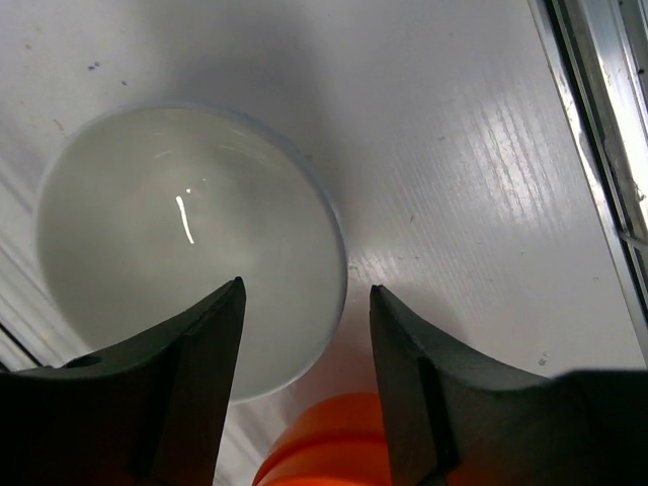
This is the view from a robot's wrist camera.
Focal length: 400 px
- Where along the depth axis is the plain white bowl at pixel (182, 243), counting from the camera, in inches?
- 8 inches or so.
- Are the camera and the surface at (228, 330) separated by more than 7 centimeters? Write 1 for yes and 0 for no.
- 1
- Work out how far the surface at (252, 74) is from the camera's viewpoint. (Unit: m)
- 0.18 meters, roughly.
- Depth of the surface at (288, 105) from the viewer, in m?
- Somewhere near 0.18 meters.
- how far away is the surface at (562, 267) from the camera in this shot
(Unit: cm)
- Maybe 19 centimeters.
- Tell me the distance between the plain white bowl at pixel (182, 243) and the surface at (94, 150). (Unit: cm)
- Around 7 centimeters, point to point.
